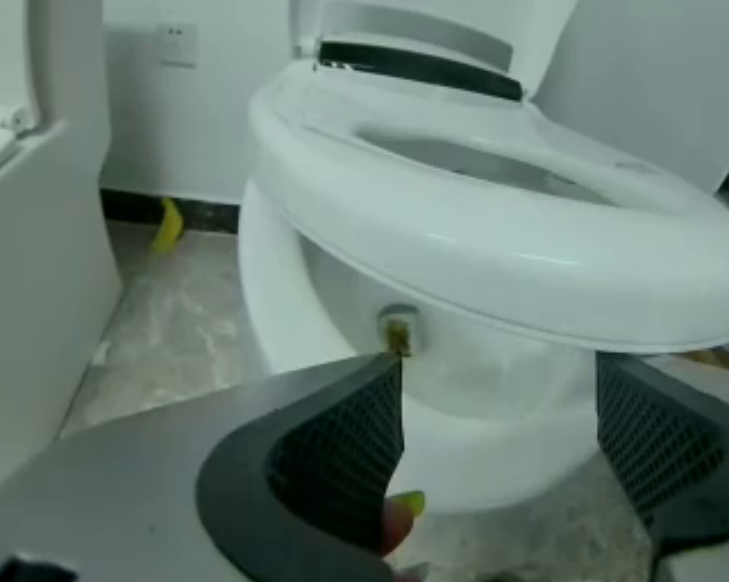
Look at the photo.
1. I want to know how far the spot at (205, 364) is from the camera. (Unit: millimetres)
That's 670 millimetres.
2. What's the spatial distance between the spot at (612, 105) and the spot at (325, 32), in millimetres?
About 676 millimetres, straight-line.
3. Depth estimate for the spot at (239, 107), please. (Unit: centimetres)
The depth is 66.0 centimetres.
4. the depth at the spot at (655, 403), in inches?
Roughly 2.2 inches.
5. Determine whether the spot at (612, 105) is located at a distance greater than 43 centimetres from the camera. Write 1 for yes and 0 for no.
1
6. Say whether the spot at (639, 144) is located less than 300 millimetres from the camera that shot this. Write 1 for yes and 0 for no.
0
